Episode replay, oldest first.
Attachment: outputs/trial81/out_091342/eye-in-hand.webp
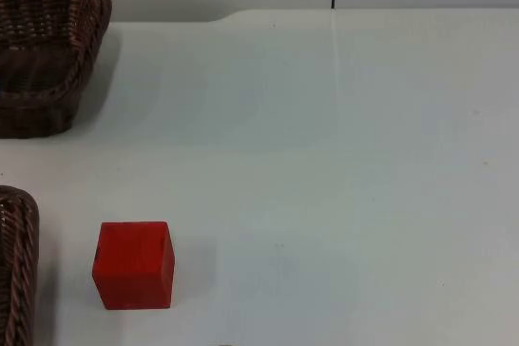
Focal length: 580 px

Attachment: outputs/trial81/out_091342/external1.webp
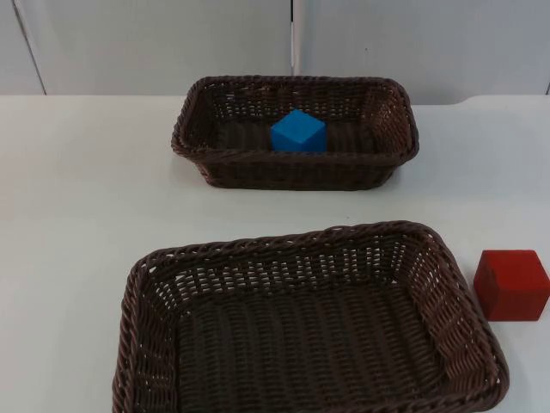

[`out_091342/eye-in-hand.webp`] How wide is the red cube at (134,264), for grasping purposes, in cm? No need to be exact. approximately 6 centimetres
